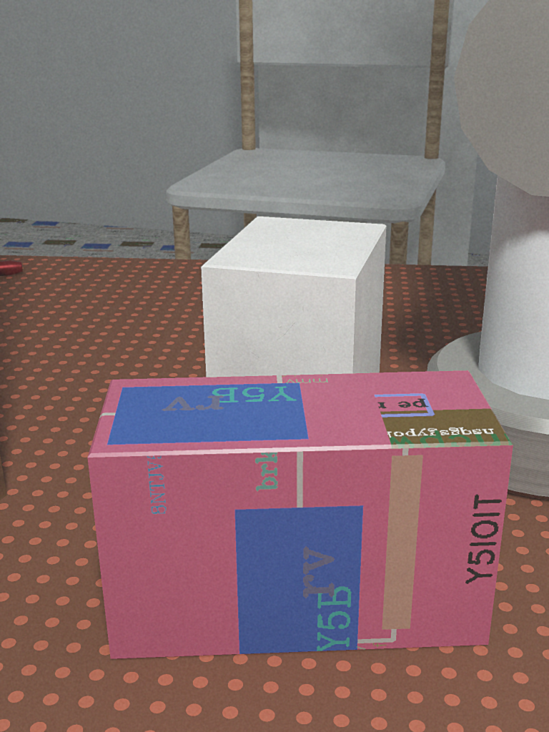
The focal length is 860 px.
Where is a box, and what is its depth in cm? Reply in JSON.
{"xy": [298, 512], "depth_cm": 23.8}
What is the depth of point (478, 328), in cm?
49.5
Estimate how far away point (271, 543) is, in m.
0.24
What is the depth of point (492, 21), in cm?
28.1
